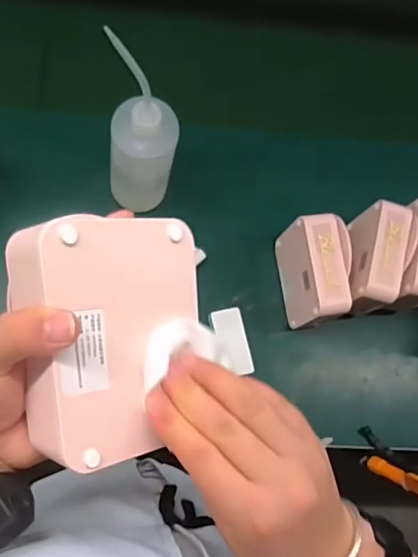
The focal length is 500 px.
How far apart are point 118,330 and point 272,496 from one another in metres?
0.115

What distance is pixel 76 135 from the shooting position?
2.351 feet

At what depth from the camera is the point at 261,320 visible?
2.285 feet

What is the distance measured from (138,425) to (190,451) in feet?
0.108

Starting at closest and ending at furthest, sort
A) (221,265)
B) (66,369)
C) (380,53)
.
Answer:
(66,369) → (221,265) → (380,53)

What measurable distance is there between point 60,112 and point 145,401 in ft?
1.831

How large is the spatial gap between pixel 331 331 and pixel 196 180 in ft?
0.906

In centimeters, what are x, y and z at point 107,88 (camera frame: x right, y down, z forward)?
(-14.4, -24.2, 72.6)

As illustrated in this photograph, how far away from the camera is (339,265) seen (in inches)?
25.07

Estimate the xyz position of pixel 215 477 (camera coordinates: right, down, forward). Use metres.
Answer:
(0.003, 0.102, 0.240)

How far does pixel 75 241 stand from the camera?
24.0 centimetres

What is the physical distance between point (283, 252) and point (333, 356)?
156 millimetres

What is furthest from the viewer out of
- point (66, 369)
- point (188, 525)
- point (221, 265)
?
point (221, 265)

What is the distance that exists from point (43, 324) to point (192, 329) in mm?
92

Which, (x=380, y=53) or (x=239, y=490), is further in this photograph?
(x=380, y=53)

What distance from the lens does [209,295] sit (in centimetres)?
70.1

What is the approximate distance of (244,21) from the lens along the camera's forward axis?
0.823m

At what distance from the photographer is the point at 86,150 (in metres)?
0.719

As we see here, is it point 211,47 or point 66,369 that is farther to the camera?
point 211,47

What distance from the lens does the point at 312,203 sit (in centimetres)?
75.3

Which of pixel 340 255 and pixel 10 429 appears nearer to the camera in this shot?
pixel 10 429

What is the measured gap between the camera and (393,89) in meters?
0.804

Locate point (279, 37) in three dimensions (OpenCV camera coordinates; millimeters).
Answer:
(85, -313, 788)
